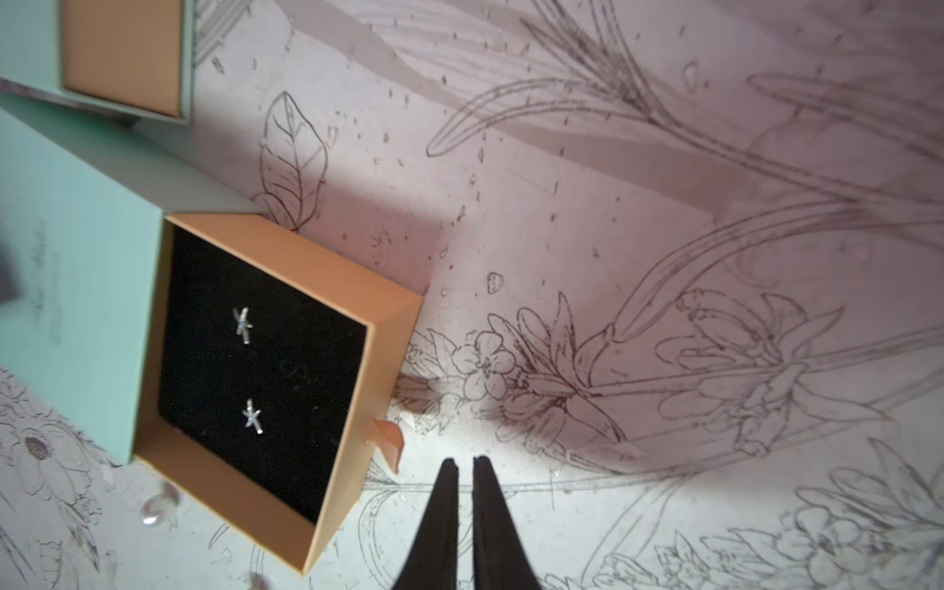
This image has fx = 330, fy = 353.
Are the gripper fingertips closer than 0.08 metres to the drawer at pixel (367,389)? Yes.
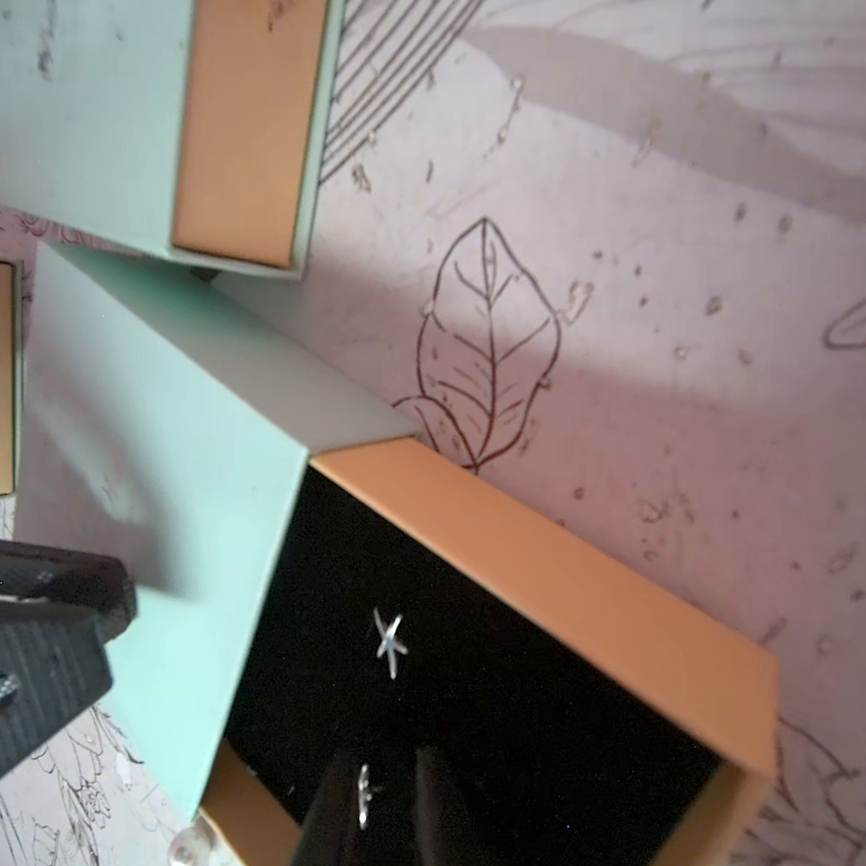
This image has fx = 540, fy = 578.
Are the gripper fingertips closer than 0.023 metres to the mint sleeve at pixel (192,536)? No.
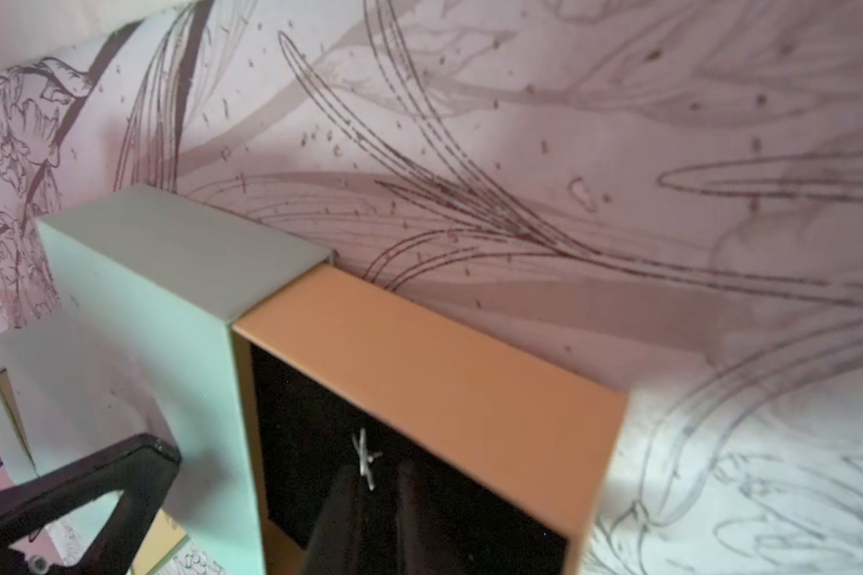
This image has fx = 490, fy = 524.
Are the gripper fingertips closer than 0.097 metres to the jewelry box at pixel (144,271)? Yes.
